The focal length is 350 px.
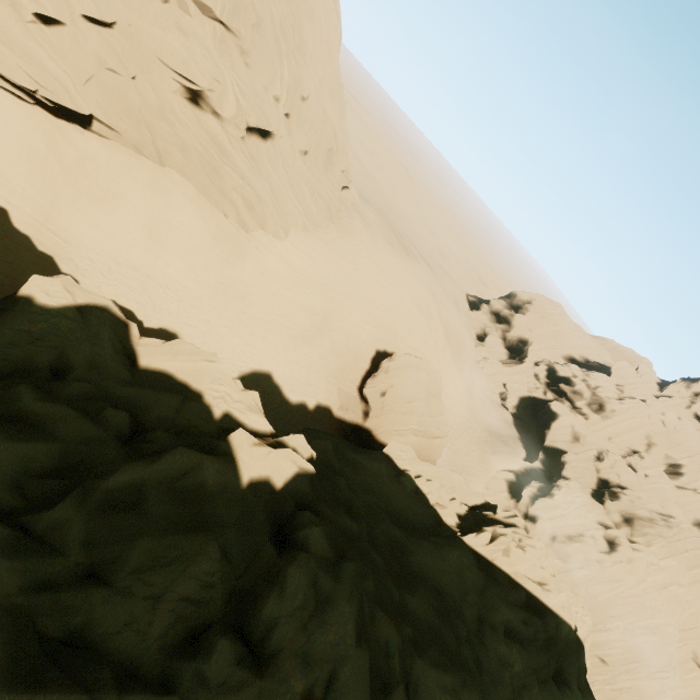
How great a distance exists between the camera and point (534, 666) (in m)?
13.1

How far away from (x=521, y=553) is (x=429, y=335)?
30.8 meters

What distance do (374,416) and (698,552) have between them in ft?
122

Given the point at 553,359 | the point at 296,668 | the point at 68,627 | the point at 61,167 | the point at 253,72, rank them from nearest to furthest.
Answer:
the point at 68,627, the point at 296,668, the point at 61,167, the point at 253,72, the point at 553,359

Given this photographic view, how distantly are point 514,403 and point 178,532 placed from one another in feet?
197

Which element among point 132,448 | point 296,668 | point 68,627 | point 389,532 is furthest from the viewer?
point 389,532

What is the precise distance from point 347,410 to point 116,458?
23.1m

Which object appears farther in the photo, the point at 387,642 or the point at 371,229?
the point at 371,229

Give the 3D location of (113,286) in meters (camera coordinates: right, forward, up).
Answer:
(-13.09, 19.34, 3.54)

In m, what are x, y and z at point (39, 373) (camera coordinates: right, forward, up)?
(-5.78, 6.52, -0.44)

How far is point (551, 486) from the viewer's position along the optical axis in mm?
39719

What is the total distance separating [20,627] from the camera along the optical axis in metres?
3.57

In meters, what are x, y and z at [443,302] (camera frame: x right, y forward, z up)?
(15.69, 58.72, 7.98)

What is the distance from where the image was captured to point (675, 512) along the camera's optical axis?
4338 centimetres

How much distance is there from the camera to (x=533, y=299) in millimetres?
79688

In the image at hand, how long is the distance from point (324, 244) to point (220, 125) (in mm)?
13169

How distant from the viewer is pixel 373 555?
29.0ft

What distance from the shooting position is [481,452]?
41.8 metres

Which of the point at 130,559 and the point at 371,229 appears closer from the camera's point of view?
the point at 130,559

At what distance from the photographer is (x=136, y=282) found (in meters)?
20.4

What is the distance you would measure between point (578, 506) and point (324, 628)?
41215 mm

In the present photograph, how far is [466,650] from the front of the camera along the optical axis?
10.2 metres

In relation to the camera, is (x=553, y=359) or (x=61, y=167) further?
(x=553, y=359)
